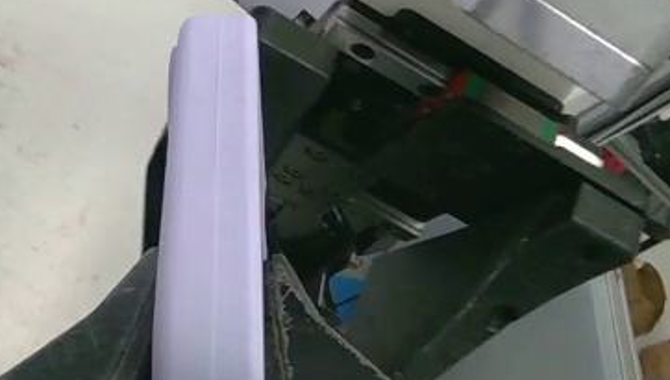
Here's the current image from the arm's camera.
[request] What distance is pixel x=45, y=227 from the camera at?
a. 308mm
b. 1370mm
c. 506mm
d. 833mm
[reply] c. 506mm
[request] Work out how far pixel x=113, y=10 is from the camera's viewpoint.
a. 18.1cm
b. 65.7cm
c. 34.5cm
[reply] b. 65.7cm
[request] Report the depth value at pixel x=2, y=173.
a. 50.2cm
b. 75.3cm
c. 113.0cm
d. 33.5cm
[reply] a. 50.2cm
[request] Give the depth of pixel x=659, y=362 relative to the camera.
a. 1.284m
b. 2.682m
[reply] b. 2.682m
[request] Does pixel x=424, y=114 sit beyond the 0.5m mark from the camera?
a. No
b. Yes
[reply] a. No
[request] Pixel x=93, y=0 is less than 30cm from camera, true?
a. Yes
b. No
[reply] b. No
